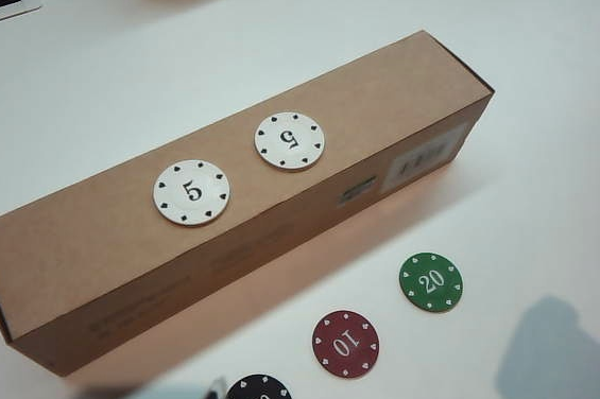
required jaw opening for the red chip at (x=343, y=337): 4cm
